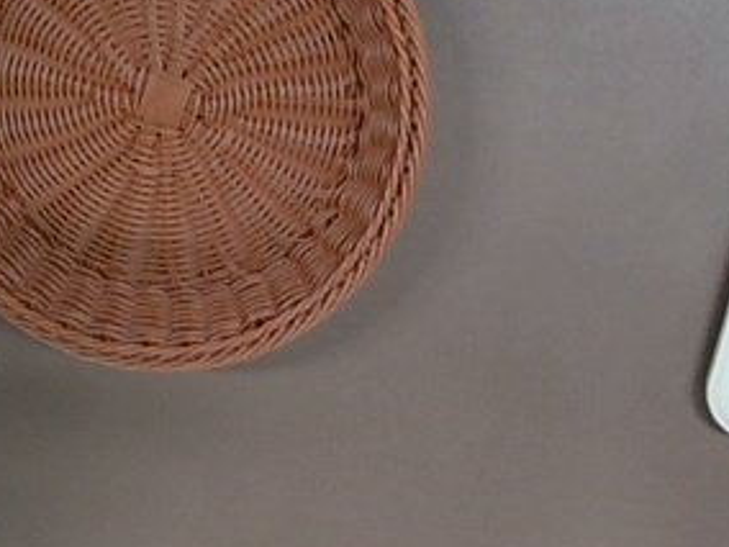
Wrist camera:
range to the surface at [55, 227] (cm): 58.5
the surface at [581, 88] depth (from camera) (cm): 58.8
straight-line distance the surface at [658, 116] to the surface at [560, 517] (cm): 25.9
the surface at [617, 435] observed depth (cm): 63.2
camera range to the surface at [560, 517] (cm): 64.3
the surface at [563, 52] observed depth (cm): 58.4
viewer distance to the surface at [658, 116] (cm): 59.3
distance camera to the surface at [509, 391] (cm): 62.5
